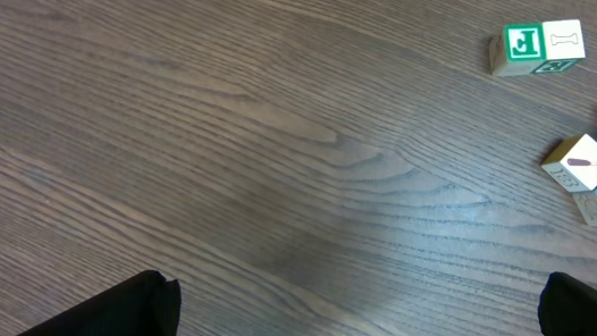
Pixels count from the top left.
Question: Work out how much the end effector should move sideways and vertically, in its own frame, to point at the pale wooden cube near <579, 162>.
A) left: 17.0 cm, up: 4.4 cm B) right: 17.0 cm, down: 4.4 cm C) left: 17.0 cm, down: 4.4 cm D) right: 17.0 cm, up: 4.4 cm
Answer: B)

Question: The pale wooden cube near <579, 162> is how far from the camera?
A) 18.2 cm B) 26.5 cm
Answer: B)

